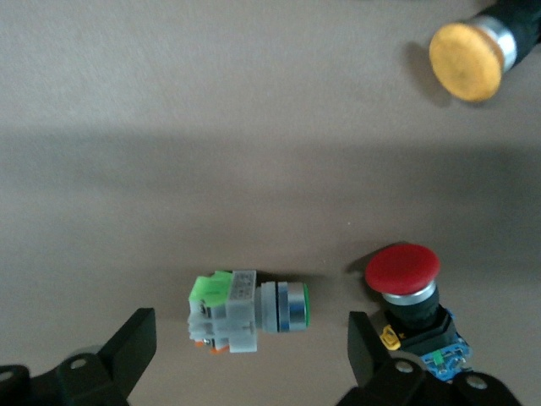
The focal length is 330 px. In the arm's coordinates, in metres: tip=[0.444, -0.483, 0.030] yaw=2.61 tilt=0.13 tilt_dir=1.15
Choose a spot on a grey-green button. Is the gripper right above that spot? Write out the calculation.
Grey-green button: at (245, 309)
Going straight down, the gripper lands at: (252, 327)
Offset right in the image ≈ -0.003 m
Offset up in the image ≈ 0.010 m
Image right, in the arm's axes = (cos(yaw), sin(yaw)) = (cos(2.61), sin(2.61)) = (-0.862, 0.507)
Image up, in the arm's axes = (-sin(yaw), cos(yaw)) = (-0.507, -0.862)
Move = offset right * image right + offset up * image up = -0.003 * (-0.862, 0.507) + 0.010 * (-0.507, -0.862) = (-0.002, -0.010) m
New position = tip + move = (0.444, -0.483) + (-0.002, -0.010) = (0.442, -0.493) m
Distance to move = sqrt((-0.002)^2 + (-0.010)^2) = 0.010 m
Lined up (within 0.02 m)? 0.010 < 0.02, so yes
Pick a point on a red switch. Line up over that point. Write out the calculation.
Red switch: at (406, 283)
Going straight down, the gripper lands at: (252, 327)
Offset right in the image ≈ 0.080 m
Offset up in the image ≈ 0.020 m
Image right, in the arm's axes = (cos(yaw), sin(yaw)) = (cos(2.61), sin(2.61)) = (-0.862, 0.507)
Image up, in the arm's axes = (-sin(yaw), cos(yaw)) = (-0.507, -0.862)
Move = offset right * image right + offset up * image up = 0.080 * (-0.862, 0.507) + 0.020 * (-0.507, -0.862) = (-0.079, 0.023) m
New position = tip + move = (0.444, -0.483) + (-0.079, 0.023) = (0.365, -0.460) m
Distance to move = sqrt((-0.079)^2 + 0.023^2) = 0.082 m
Already lined up (within 0.02 m)? 0.082 >= 0.02, so no
